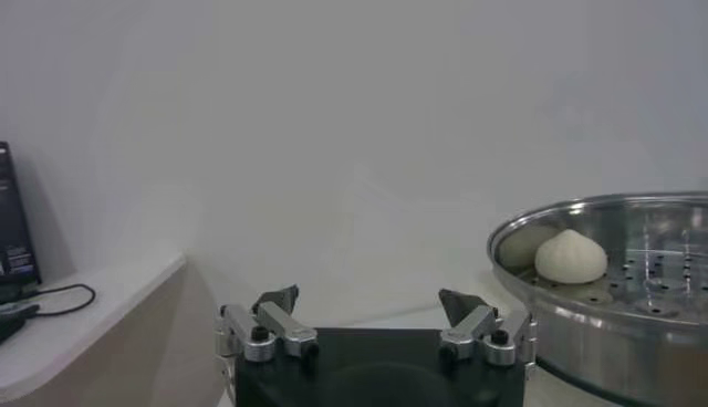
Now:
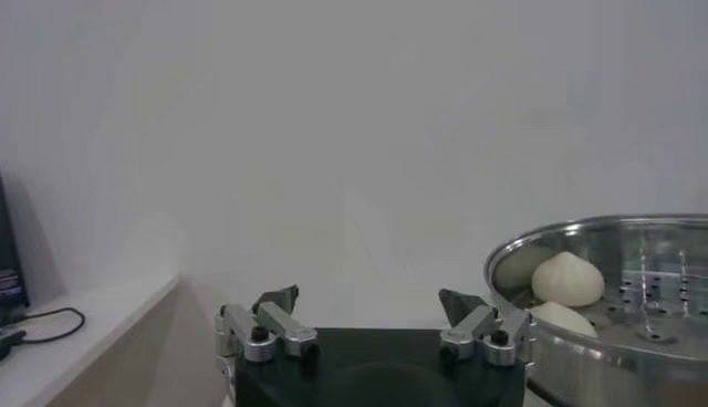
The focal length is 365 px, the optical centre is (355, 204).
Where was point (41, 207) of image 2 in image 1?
[50, 186]
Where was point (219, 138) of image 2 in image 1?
[225, 118]
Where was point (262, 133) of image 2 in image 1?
[268, 113]
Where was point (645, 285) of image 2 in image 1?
[648, 263]
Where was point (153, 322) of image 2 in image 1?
[161, 300]
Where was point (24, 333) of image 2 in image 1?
[38, 307]
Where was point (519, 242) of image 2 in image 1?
[523, 220]
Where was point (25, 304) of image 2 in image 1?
[38, 281]
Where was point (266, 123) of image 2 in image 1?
[271, 103]
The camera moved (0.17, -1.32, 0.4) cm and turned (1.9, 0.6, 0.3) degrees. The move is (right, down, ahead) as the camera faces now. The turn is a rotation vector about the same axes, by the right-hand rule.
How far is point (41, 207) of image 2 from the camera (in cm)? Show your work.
Same point in image 1: (50, 186)
Lens distortion: small
Corrected for the turn = (50, 186) rotated by (-1.9, -0.6, -0.3) degrees = (44, 200)
Disparity in y = 200 - 207 = -7 px, too small to triangulate
Estimated depth ≈ 63.5 cm
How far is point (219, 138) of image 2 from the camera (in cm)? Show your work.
Same point in image 1: (225, 118)
Lens distortion: small
Corrected for the turn = (225, 118) rotated by (-1.9, -0.6, -0.3) degrees = (221, 131)
Disparity in y = 131 - 138 = -7 px, too small to triangulate
Estimated depth ≈ 61.9 cm
